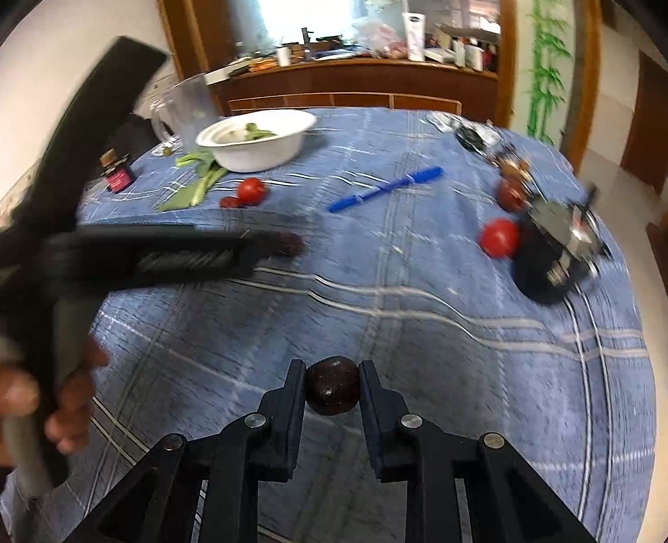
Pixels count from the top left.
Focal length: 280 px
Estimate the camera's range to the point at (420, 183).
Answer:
The point at (420, 183) is at a depth of 10.4 in.
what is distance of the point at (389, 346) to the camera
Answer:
The z-distance from the camera to the point at (389, 346) is 5.9 in.
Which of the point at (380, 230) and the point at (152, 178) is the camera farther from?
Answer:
Checking the point at (380, 230) against the point at (152, 178), the farther from the camera turns out to be the point at (152, 178).
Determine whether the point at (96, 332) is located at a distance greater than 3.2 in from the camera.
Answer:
yes
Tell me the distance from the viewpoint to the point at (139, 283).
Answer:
Looking through the camera, the point at (139, 283) is about 2.9 in away.
